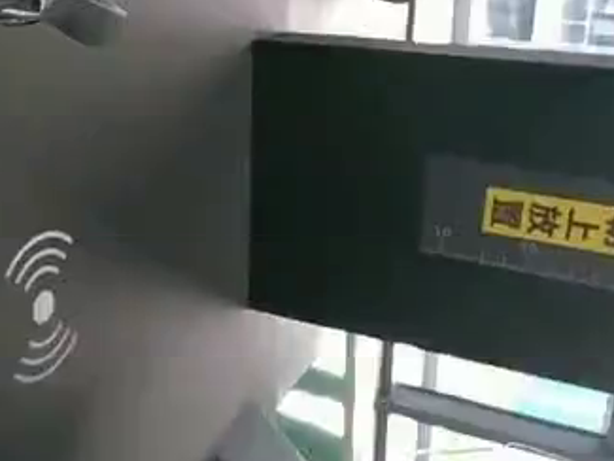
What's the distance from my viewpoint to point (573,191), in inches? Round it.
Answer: 14
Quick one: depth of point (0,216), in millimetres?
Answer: 248
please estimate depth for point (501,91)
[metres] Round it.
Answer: 0.35
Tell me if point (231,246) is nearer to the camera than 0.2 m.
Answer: Nope.
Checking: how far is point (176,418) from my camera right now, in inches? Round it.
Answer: 15
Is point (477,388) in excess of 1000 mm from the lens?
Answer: Yep.
